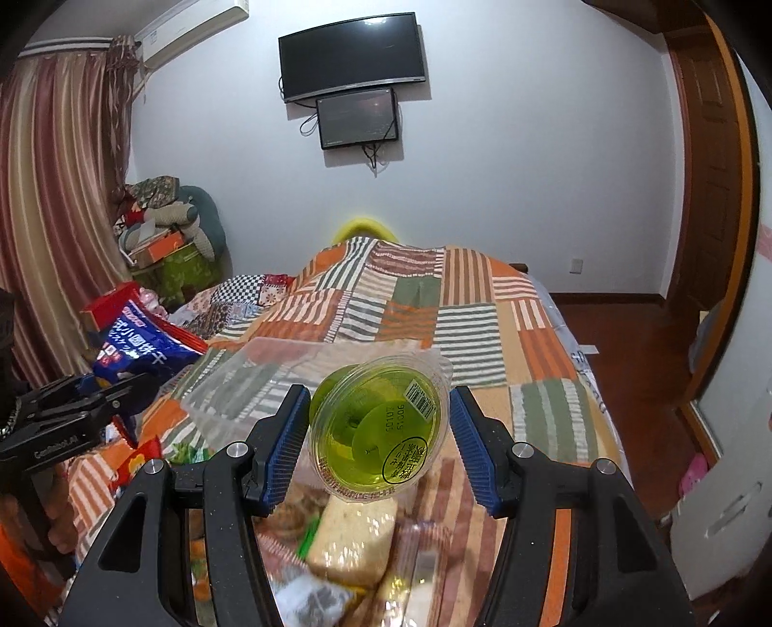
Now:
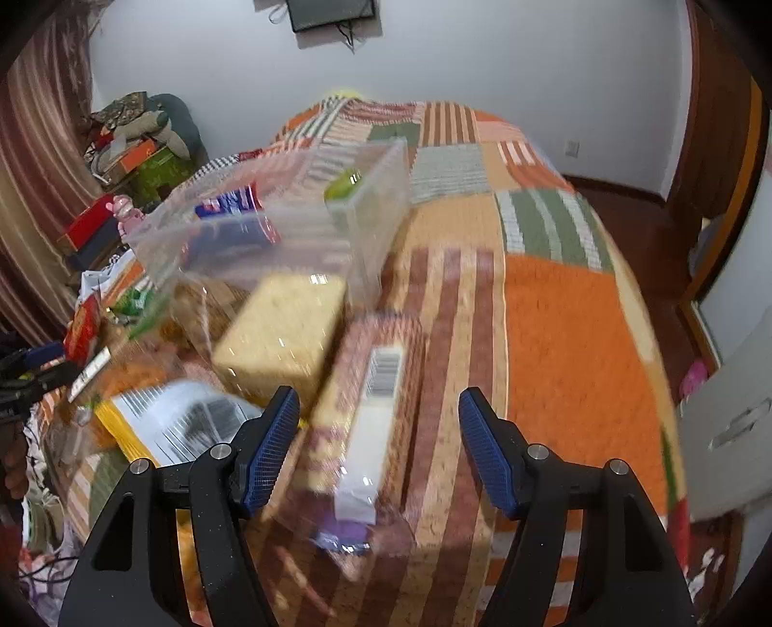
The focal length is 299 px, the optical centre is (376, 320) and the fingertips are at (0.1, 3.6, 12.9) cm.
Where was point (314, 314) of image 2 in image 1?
[378, 529]
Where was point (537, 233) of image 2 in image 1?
[539, 437]
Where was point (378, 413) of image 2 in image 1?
[423, 593]
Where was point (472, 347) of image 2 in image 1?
[482, 540]
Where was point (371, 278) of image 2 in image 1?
[411, 487]
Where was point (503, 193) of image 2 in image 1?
[516, 389]
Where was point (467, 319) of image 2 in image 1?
[480, 519]
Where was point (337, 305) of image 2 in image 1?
[393, 521]
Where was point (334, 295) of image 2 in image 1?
[390, 513]
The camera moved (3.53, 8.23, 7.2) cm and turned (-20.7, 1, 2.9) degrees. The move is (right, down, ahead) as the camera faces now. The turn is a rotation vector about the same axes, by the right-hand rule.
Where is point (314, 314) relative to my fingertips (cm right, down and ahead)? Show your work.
Match in image 1: (378, 529)
Lens distortion: too large to triangulate
Depth ≈ 14.9 cm
Right of the camera = (x - centre x) · depth / focal length = (314 - 376) · 14.9 / 299 = -3.1 cm
Down from the camera = (y - centre y) · depth / focal length = (314 - 320) · 14.9 / 299 = -0.3 cm
From the fingertips = (right, down, depth) - fingertips = (-3.1, -0.3, 14.9) - (0.1, 3.6, 12.9) = (-3.2, -3.9, 2.0) cm
Between the fingers? no
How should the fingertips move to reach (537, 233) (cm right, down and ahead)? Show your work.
Match in image 1: (539, 437)
Lens distortion: too large to triangulate
Depth ≈ 20.8 cm
Right of the camera ≈ 12.9 cm
Down from the camera ≈ -7.0 cm
From the fingertips = (right, down, depth) - fingertips = (12.9, -7.0, 20.8) - (0.1, 3.6, 12.9) = (12.8, -10.6, 7.9) cm
Between the fingers? no
